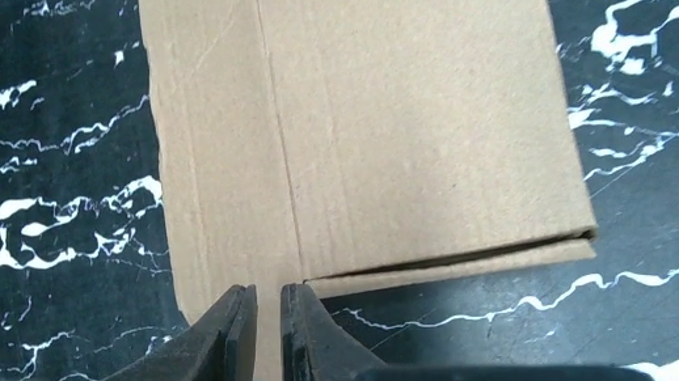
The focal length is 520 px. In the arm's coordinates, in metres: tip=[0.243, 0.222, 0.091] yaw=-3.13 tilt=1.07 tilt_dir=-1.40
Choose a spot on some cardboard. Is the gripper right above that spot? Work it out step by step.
Cardboard: at (361, 101)
Where the gripper would land: (288, 300)
Gap right in the image ~ 0.027 m
Gap up in the image ~ 0.065 m
Image right, in the arm's axes = (cos(yaw), sin(yaw)) = (cos(-3.13), sin(-3.13)) = (-1.000, -0.012)
Image up, in the arm's axes = (-sin(yaw), cos(yaw)) = (0.012, -1.000)
Move = gap right * image right + gap up * image up = 0.027 * (-1.000, -0.012) + 0.065 * (0.012, -1.000) = (-0.026, -0.065) m
Target = tip + move = (0.243, 0.222) + (-0.026, -0.065) = (0.217, 0.157) m
Length of the move = sqrt((-0.026)**2 + (-0.065)**2) = 0.070 m
Lined up (within 0.02 m)? 0.070 >= 0.02, so no
